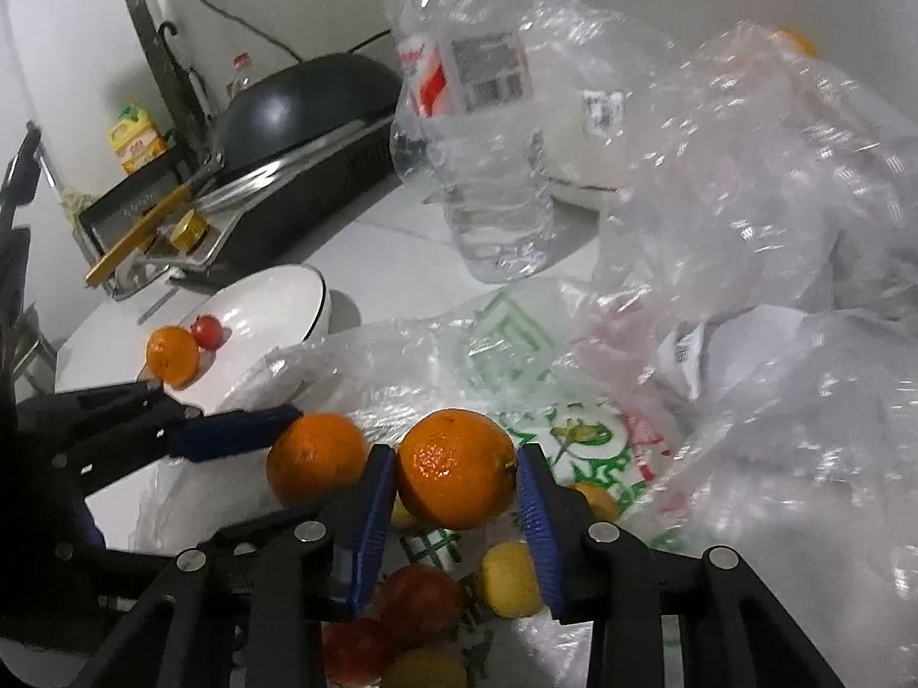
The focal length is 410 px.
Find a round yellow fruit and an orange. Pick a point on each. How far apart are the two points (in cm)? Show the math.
Round yellow fruit: at (606, 501), depth ≈ 11.7 cm
Orange: at (455, 459), depth ≈ 11.2 cm
Gap in the image plane ≈ 5.1 cm
Depth gap = 11.7 − 11.2 = 0.5 cm
Total distance = √(gap in the image plane² + depth gap²) = √(5.1² + 0.5²) = 5.1 cm
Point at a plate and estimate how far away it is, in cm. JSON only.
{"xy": [281, 306], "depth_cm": 28.8}
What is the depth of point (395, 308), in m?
0.265
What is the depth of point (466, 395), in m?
0.186
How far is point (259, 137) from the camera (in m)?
0.391
